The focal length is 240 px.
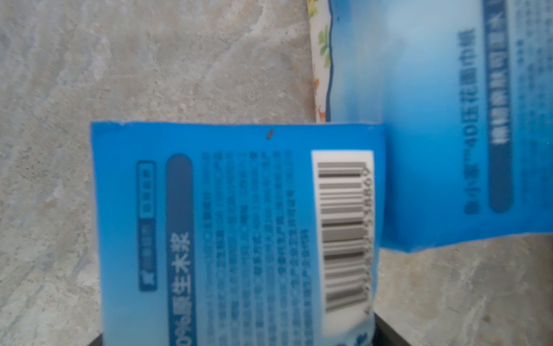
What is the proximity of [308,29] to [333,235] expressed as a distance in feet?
0.390

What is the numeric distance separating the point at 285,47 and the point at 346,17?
4.5 centimetres

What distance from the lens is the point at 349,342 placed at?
0.066m

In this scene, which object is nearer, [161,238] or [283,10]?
[161,238]

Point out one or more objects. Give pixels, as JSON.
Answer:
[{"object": "blue pack", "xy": [238, 241]}]

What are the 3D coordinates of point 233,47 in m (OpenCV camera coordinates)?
(-0.024, -0.065, 0.131)

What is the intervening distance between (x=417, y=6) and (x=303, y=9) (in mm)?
78

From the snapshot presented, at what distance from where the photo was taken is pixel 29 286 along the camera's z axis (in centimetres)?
10.5

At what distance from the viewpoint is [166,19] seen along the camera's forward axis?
12.3 centimetres

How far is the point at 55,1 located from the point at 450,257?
0.259m

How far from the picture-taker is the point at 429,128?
79mm

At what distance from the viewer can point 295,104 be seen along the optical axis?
0.138 meters

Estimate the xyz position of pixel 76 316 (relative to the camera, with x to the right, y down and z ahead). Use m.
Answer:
(-0.105, 0.071, 0.110)

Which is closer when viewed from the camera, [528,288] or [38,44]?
[38,44]

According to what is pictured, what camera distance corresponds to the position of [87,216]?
11.2cm

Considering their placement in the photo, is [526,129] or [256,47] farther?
[256,47]

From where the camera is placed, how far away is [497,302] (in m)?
0.164

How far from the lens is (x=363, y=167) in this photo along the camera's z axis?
0.069m
